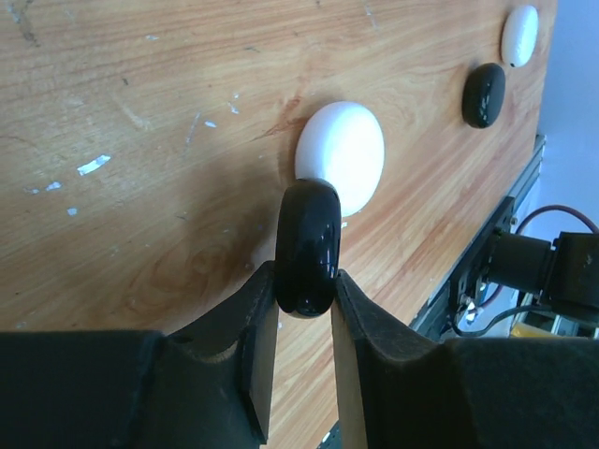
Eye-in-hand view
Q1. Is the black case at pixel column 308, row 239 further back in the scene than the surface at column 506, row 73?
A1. no

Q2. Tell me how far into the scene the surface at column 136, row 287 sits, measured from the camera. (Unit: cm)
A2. Around 11.2 centimeters.

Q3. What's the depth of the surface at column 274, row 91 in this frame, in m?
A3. 0.136 meters.

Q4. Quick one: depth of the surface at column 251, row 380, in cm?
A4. Somewhere near 7.8 centimeters.

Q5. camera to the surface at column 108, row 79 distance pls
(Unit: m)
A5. I'd say 0.093 meters.

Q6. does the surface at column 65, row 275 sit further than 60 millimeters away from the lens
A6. yes

